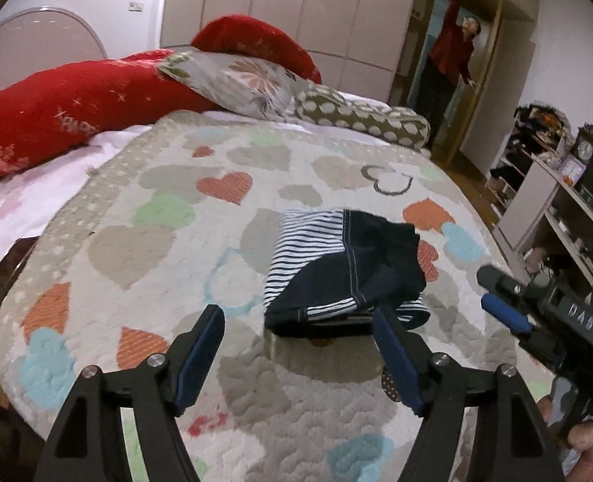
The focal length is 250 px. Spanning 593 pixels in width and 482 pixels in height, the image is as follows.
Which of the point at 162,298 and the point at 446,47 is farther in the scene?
the point at 446,47

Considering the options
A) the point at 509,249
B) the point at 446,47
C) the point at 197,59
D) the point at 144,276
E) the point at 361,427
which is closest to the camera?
the point at 361,427

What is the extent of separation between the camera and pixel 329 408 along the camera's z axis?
177mm

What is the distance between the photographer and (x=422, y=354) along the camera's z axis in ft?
0.251

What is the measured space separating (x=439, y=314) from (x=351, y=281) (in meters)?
0.140

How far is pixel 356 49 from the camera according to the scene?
156.4 cm

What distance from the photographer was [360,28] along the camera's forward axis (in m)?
1.423

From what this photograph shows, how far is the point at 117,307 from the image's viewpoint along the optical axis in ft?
0.673

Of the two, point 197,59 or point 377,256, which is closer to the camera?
point 377,256

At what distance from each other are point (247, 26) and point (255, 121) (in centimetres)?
34.6

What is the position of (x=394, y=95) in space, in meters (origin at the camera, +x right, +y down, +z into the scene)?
(1.046, -1.563, 2.237)

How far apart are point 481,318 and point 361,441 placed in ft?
0.760

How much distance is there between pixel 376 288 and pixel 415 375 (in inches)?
5.62

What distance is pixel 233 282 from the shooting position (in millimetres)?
258

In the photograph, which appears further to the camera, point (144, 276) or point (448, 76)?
point (448, 76)

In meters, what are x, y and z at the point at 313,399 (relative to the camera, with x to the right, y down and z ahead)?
(0.014, 0.133, 0.182)

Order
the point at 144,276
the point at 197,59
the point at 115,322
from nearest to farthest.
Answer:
the point at 115,322
the point at 144,276
the point at 197,59

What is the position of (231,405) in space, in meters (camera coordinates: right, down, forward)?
(-0.053, 0.132, 0.167)

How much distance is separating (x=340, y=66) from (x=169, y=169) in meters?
1.925

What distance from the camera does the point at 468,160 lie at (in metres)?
2.385

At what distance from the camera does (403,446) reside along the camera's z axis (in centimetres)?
14.9

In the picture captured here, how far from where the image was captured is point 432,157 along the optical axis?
7.473 ft

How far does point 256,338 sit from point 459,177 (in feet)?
8.576
